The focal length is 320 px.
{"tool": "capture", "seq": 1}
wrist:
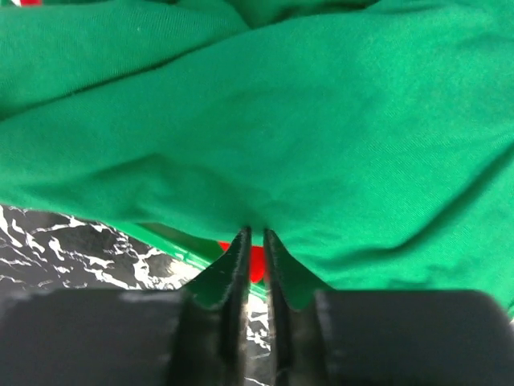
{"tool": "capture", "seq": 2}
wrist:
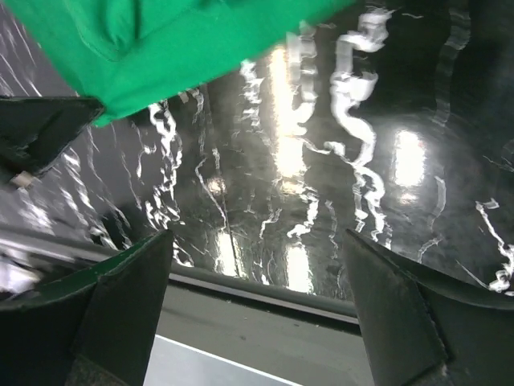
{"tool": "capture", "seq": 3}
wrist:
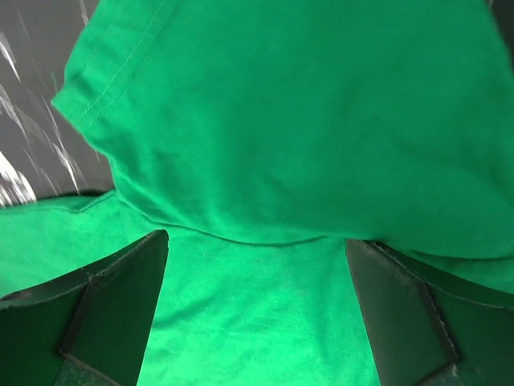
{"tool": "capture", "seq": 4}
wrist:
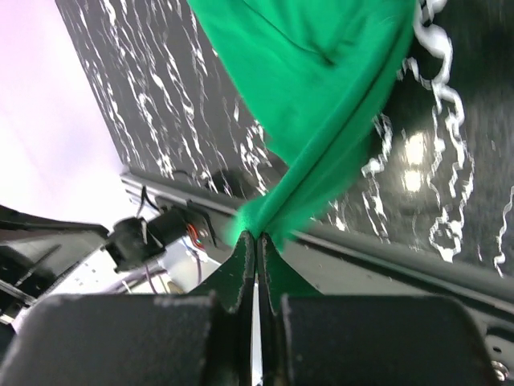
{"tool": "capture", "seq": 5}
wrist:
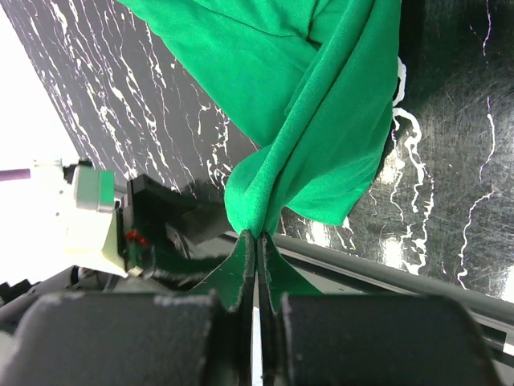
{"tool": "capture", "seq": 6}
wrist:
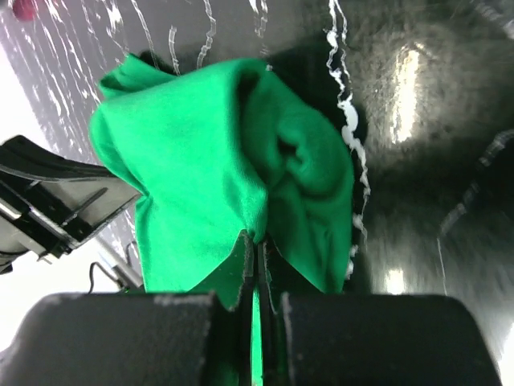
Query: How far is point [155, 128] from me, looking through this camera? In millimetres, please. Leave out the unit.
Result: 172
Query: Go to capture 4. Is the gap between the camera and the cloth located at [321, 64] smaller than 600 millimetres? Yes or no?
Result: yes
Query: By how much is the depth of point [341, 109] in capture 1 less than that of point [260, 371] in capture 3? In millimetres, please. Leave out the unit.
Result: 86
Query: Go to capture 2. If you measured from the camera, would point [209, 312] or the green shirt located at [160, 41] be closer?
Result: green shirt located at [160, 41]
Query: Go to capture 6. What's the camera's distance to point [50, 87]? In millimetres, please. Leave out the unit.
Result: 442
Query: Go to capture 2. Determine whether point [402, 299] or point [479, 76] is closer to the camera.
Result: point [402, 299]
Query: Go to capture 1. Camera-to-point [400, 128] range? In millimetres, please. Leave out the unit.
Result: 133
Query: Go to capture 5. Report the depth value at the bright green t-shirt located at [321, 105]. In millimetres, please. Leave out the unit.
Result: 154
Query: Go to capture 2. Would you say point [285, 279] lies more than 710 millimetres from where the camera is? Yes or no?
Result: no
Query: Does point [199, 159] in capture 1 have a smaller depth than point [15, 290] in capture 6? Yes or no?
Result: yes
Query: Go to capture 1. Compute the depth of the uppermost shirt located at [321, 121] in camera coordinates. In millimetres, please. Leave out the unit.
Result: 132
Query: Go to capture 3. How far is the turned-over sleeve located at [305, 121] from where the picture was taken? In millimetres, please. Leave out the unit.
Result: 128
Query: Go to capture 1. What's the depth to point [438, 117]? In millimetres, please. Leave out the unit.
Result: 131
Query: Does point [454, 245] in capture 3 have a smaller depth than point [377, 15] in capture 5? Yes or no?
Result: yes
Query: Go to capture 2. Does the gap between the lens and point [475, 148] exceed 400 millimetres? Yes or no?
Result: no
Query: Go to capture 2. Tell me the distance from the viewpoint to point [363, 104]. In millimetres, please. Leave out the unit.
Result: 211
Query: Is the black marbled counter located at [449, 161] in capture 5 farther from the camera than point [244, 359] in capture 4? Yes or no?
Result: yes
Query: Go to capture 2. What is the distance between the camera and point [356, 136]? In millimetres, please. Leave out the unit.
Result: 223
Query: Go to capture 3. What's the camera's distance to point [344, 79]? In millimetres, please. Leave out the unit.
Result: 116
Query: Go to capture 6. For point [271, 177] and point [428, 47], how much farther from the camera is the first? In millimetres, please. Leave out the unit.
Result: 37
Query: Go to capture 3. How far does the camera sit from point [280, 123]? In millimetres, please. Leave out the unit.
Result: 132
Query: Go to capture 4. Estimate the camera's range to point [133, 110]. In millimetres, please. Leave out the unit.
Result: 589
